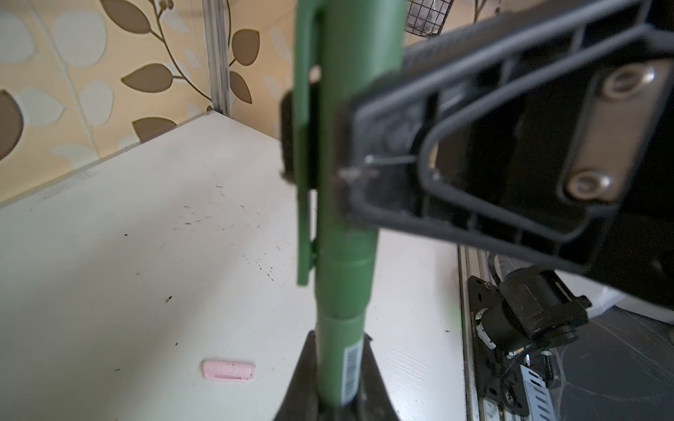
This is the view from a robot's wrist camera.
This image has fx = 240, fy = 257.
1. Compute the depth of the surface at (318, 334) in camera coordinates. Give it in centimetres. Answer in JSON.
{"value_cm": 5.6}
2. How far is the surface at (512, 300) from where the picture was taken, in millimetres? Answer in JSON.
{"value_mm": 329}
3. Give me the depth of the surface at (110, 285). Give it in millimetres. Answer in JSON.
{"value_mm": 306}
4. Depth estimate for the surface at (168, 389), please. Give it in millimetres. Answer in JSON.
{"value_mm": 254}
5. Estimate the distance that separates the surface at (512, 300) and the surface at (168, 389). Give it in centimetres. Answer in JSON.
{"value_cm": 44.0}
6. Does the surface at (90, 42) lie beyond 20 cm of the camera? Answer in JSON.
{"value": true}
